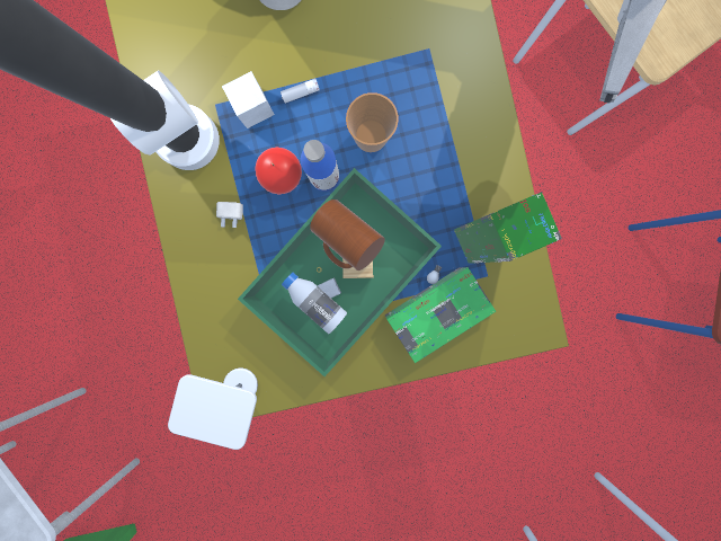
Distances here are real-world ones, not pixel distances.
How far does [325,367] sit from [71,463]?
5.376 feet

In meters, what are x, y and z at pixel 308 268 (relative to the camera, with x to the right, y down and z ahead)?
(-0.100, -0.003, 0.701)

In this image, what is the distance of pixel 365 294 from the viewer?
0.701 meters

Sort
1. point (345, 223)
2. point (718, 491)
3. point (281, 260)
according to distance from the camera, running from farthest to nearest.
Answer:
point (718, 491), point (281, 260), point (345, 223)

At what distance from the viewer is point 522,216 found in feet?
1.647

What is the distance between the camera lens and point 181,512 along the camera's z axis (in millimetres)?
1580

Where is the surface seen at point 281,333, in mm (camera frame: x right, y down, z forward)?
(-136, 107, 631)

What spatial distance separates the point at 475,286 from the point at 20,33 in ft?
2.051

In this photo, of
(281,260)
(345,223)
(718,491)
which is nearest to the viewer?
(345,223)

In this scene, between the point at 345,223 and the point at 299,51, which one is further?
the point at 299,51

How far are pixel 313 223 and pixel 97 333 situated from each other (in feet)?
4.862

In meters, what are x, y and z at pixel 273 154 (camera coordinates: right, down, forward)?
(-0.150, -0.198, 0.631)

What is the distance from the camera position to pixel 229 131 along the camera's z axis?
704 mm

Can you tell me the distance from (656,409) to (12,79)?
10.120 ft

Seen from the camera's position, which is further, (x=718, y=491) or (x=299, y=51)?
(x=718, y=491)

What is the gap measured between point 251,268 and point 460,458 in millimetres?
1342

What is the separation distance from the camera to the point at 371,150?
2.225ft

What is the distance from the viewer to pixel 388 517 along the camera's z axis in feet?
5.168

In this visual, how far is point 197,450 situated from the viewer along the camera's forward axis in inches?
62.13

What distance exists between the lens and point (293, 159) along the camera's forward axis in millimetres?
643

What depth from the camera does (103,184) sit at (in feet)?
5.166

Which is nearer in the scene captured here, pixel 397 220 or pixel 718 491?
pixel 397 220

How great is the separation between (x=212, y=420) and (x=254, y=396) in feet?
0.245
